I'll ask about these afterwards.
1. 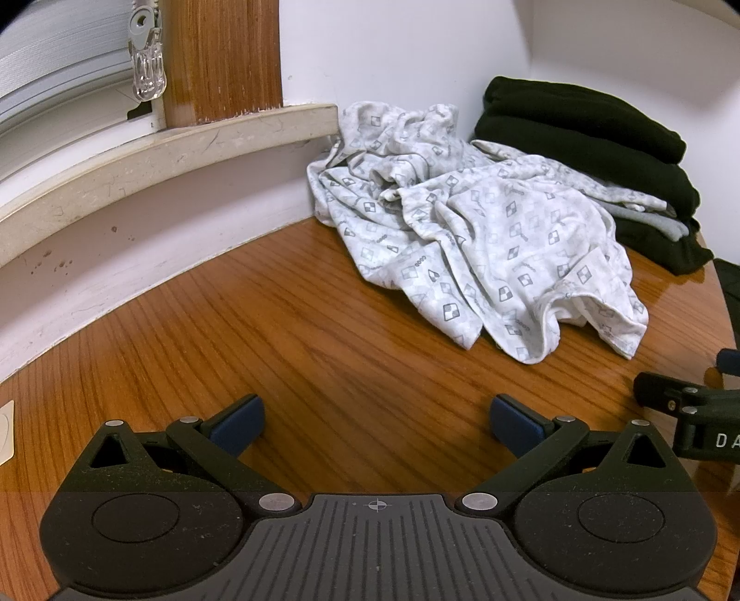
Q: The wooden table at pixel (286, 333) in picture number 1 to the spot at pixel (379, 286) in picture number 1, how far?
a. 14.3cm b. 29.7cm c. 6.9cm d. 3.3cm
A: c. 6.9cm
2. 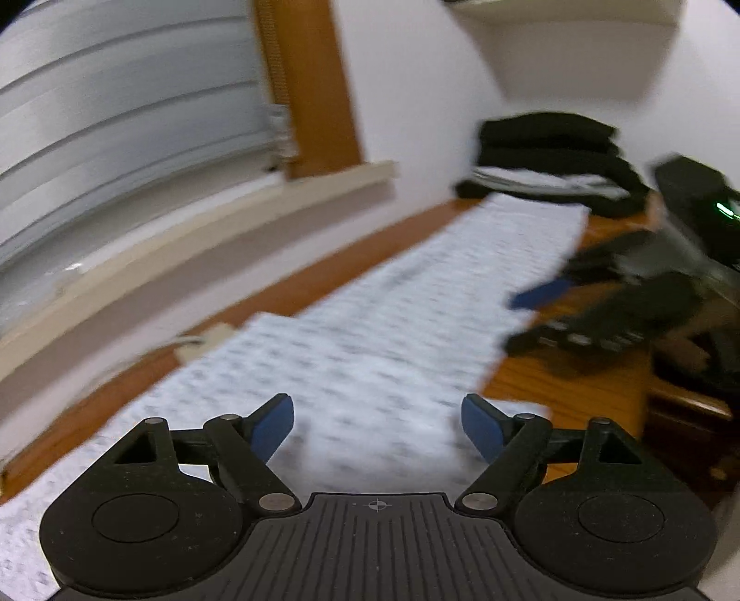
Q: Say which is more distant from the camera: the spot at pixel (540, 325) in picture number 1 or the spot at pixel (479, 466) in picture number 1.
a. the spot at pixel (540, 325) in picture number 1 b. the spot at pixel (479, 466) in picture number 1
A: a. the spot at pixel (540, 325) in picture number 1
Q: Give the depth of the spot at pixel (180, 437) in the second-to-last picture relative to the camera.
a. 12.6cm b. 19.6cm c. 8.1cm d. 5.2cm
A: c. 8.1cm
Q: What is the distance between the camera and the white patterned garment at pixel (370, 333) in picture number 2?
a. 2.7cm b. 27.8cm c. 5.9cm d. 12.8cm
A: b. 27.8cm
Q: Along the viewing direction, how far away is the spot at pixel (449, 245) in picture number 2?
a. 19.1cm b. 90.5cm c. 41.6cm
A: c. 41.6cm
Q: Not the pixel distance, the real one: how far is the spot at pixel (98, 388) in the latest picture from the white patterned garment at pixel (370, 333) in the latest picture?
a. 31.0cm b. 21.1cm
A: a. 31.0cm
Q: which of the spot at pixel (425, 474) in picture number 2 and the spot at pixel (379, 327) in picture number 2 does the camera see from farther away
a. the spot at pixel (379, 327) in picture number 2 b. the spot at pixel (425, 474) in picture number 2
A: a. the spot at pixel (379, 327) in picture number 2
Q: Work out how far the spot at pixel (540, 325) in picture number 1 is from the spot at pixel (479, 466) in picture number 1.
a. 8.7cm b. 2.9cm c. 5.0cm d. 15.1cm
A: a. 8.7cm
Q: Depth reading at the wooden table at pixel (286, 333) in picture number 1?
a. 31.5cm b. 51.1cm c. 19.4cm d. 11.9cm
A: c. 19.4cm
